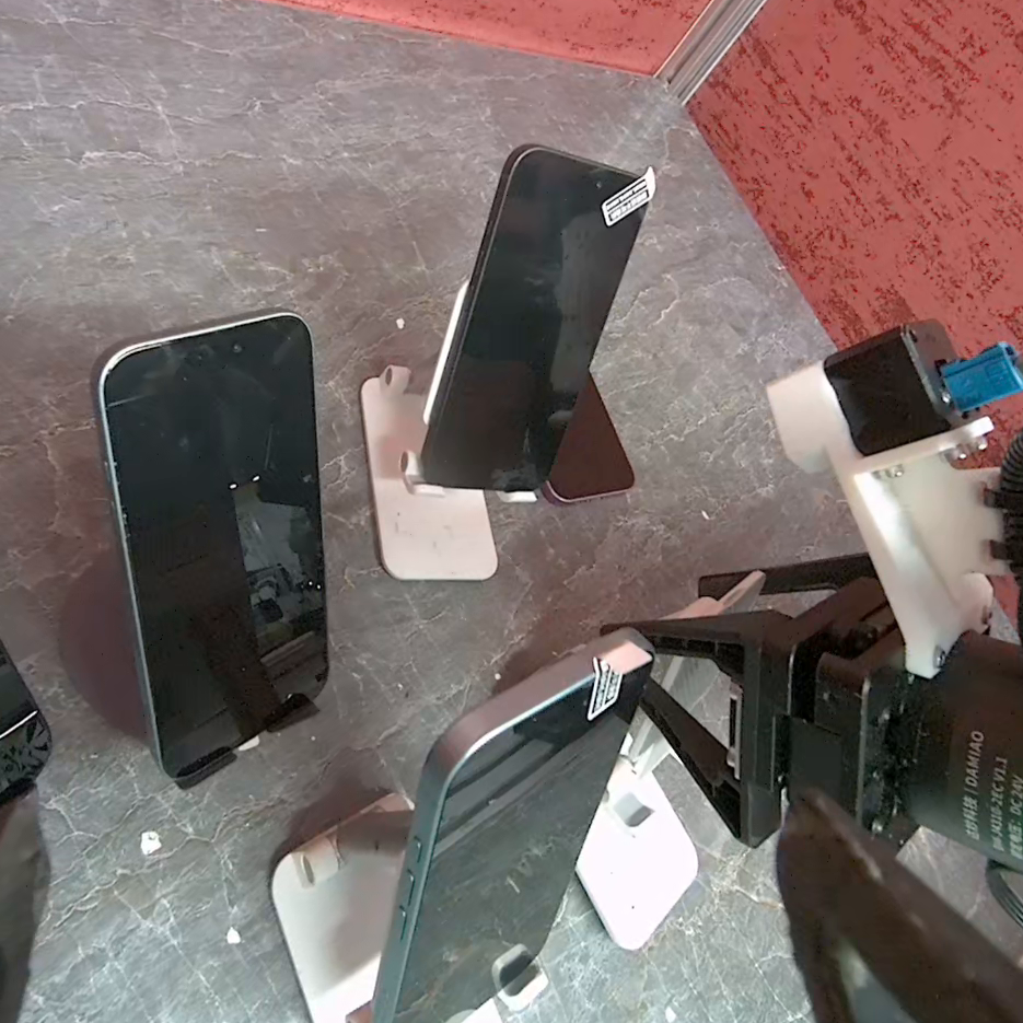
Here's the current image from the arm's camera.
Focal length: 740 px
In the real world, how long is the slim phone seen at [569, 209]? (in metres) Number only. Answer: 0.145
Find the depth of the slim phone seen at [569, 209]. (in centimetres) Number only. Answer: 30.7
